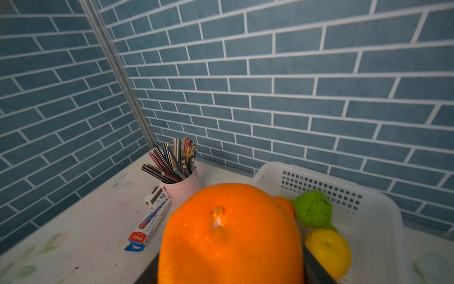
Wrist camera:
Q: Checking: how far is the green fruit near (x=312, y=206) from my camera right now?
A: Roughly 31.2 centimetres.
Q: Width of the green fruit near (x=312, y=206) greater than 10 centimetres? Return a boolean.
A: False
